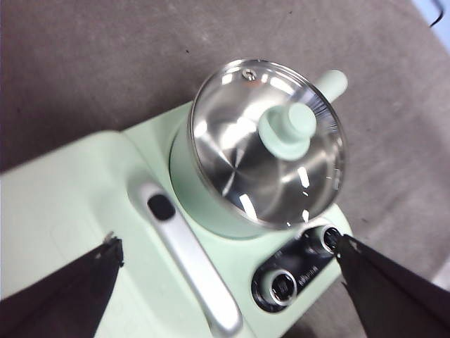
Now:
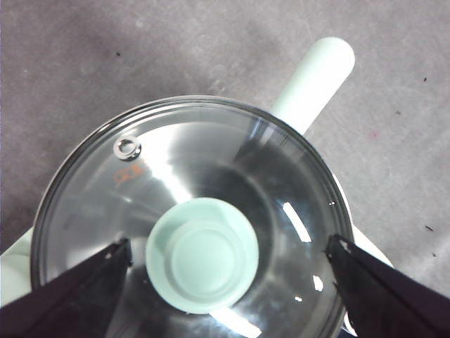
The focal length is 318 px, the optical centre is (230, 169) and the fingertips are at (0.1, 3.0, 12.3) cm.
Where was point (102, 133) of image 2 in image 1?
[233, 67]
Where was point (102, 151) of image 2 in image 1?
[235, 73]
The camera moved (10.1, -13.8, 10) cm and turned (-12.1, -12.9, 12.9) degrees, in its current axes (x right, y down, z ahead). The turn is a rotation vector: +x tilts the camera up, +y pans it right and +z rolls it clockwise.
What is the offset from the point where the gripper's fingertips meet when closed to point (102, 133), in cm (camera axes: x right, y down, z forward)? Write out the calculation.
Match in image 1: (233, 67)
Lens distortion: small
With the camera's turn undone = (233, 67) rotated by (12.1, 12.9, -12.9) degrees = (275, -23)
Parallax in x = 275 − 102 = 173 px
Pixels from centre = 275 − 230 = 45 px
Depth = (focal length × move right − pixels from centre × move ahead) ÷ parallax = (318 × 10.1 − 45 × 10) ÷ 173 = (3211.8 − 450) ÷ 173 = 2761.8 ÷ 173 = 16.0 cm
Right of the camera = (x − centre x) × depth ÷ focal length = (102 − 230) × 16.0 ÷ 318 = -6.4 cm
Down from the camera = (y − centre y) × depth ÷ focal length = (133 − 169) × 16.0 ÷ 318 = -1.8 cm
From the fingertips = (right, down, depth) − fingertips = (-6.4, -1.8, 16.0) − (0.1, 3.0, 12.3) = (-6.5, -4.8, 3.7) cm
Between the fingers? no
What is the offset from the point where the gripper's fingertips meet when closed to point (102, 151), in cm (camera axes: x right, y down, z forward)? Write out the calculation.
Match in image 1: (235, 73)
Lens distortion: small
With the camera's turn undone = (235, 73) rotated by (12.1, 12.9, -12.9) degrees = (279, -17)
Parallax in x = 279 − 102 = 177 px
Pixels from centre = 279 − 230 = 49 px
Depth = (focal length × move right − pixels from centre × move ahead) ÷ parallax = (318 × 10.1 − 49 × 10) ÷ 177 = (3211.8 − 490) ÷ 177 = 2721.8 ÷ 177 = 15.4 cm
Right of the camera = (x − centre x) × depth ÷ focal length = (102 − 230) × 15.4 ÷ 318 = -6.2 cm
Down from the camera = (y − centre y) × depth ÷ focal length = (151 − 169) × 15.4 ÷ 318 = -0.9 cm
From the fingertips = (right, down, depth) − fingertips = (-6.2, -0.9, 15.4) − (0.1, 3.0, 12.3) = (-6.3, -3.9, 3.1) cm
Between the fingers? no
